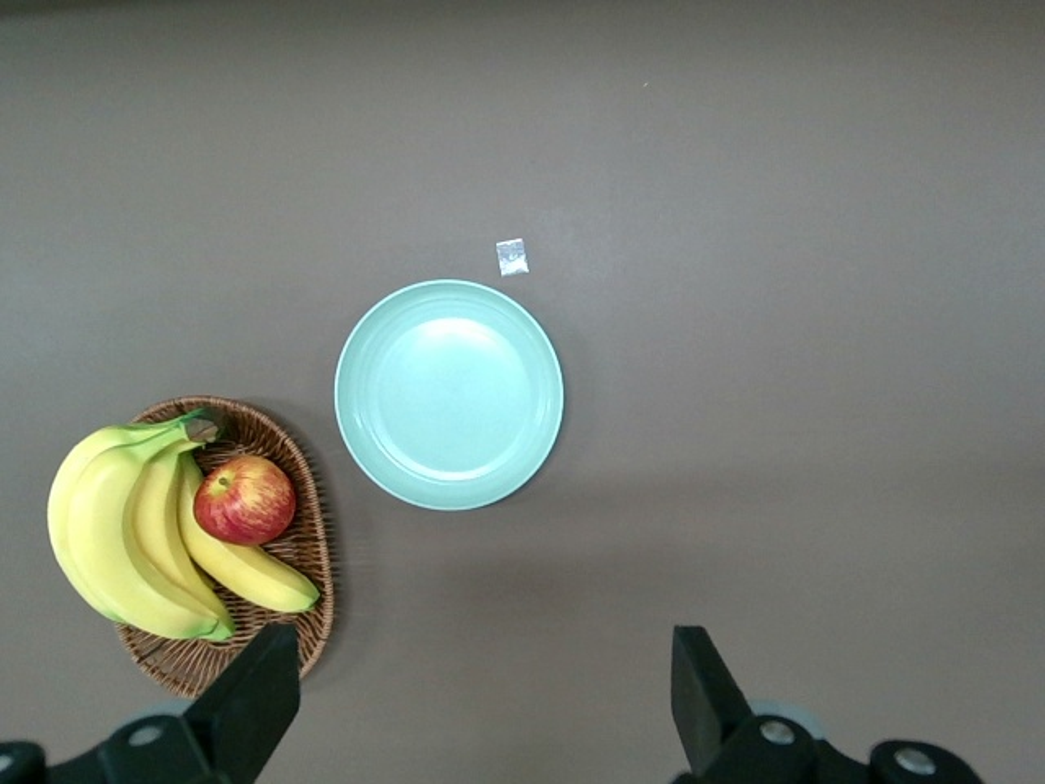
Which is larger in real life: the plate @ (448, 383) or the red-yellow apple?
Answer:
plate
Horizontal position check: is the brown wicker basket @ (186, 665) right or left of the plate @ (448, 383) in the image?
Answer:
left
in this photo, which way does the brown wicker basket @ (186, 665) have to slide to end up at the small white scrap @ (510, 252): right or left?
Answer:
right
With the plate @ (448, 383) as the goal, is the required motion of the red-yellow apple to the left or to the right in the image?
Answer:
right
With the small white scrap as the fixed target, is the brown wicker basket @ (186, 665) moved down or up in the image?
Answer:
up
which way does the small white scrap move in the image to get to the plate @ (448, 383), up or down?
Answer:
down
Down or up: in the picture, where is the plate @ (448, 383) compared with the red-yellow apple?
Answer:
up
